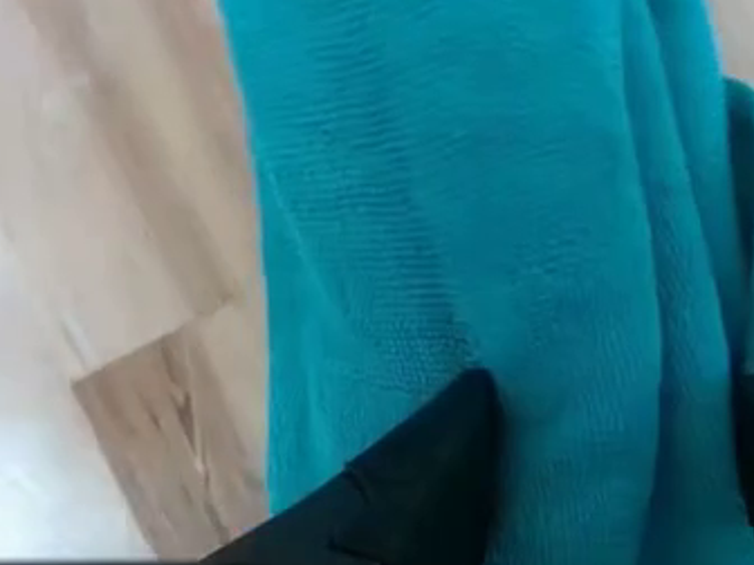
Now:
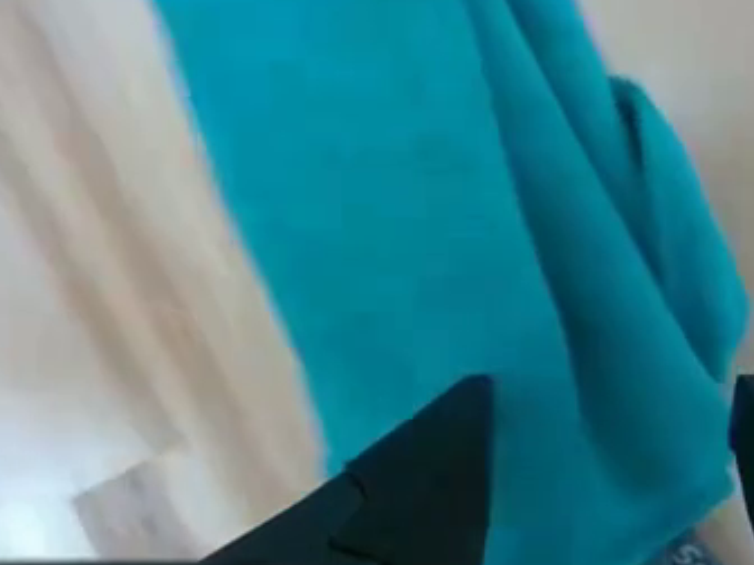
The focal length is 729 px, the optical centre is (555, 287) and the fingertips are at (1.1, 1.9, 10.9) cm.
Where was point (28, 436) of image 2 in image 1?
[18, 299]
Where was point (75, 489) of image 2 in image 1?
[81, 369]
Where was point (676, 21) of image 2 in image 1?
out of view
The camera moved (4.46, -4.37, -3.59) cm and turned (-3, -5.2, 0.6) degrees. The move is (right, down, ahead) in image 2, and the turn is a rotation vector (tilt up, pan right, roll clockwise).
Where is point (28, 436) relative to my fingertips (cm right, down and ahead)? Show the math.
Match in image 1: (18, 299)
Lens distortion: small
Without the rotation = (18, 299) rotated by (3, 5.2, -0.6) degrees = (114, 266)
Parallax in y = 266 − 436 = -170 px
Pixels from centre = 266 − 287 = -21 px
Depth = (focal length × move down − pixels from centre × move ahead) / parallax = (729 × (-4.37) − (-21) × (-3.59)) / (-170) = (-3185.73 − 75.39) / (-170) = -3261.12 / (-170) = 19.2 cm
Right of the camera ≈ -14.1 cm
Down from the camera ≈ 4.0 cm
From the fingertips = (right, down, depth) − fingertips = (-14.1, 4.0, 19.2) − (1.1, 1.9, 10.9) = (-15.2, 2.1, 8.3) cm
If I closed now, would that point be between the fingertips? no
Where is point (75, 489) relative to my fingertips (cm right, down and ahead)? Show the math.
Match in image 1: (81, 369)
Lens distortion: small
Without the rotation = (81, 369) rotated by (3, 5.2, -0.6) degrees = (173, 332)
Parallax in y = 332 − 489 = -157 px
Pixels from centre = 332 − 287 = 45 px
Depth = (focal length × move down − pixels from centre × move ahead) / parallax = (729 × (-4.37) − 45 × (-3.59)) / (-157) = (-3185.73 − (-161.55)) / (-157) = -3024.18 / (-157) = 19.3 cm
Right of the camera ≈ -12.9 cm
Down from the camera ≈ 5.4 cm
From the fingertips = (right, down, depth) − fingertips = (-12.9, 5.4, 19.3) − (1.1, 1.9, 10.9) = (-14.0, 3.5, 8.4) cm
If I closed now, would that point be between the fingertips? no
